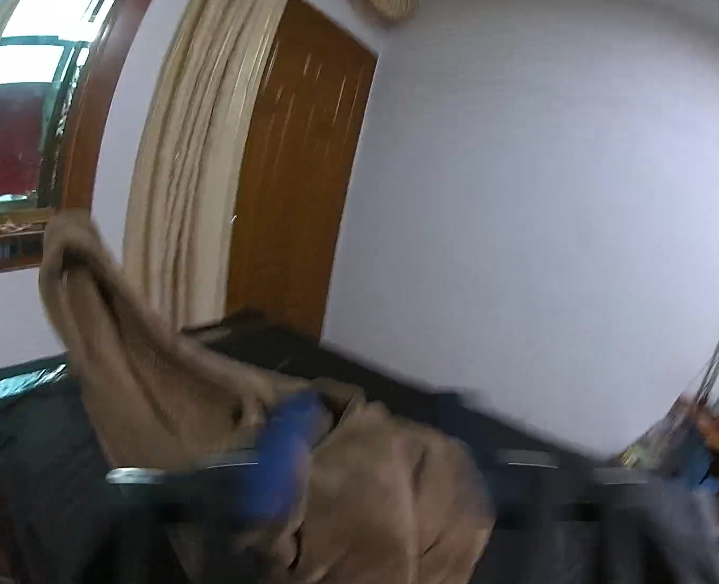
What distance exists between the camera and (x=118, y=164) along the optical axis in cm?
79.5

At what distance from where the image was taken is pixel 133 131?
0.79 metres

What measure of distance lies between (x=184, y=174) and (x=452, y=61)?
147.7cm

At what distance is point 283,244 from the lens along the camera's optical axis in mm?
1558

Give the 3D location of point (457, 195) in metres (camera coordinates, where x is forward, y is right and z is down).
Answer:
(1.516, 0.475, -0.478)

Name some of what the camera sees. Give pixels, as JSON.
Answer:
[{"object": "garment", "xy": [384, 498]}, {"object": "window", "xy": [33, 93]}]

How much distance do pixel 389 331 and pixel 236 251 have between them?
0.94 meters

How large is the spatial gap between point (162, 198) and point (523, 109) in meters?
1.59

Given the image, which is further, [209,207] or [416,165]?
[416,165]

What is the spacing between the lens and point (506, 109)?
133.0cm

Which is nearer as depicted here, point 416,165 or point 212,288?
point 212,288

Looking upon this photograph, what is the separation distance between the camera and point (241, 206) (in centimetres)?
127.4

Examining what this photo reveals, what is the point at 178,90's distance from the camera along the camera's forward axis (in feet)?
2.63

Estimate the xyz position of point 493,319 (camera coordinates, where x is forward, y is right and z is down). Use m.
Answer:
(1.534, 0.666, 0.135)

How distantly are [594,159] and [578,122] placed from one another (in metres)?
0.20

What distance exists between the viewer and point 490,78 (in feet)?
4.42

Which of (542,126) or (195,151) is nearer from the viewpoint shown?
(195,151)

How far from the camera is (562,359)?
4.465 feet
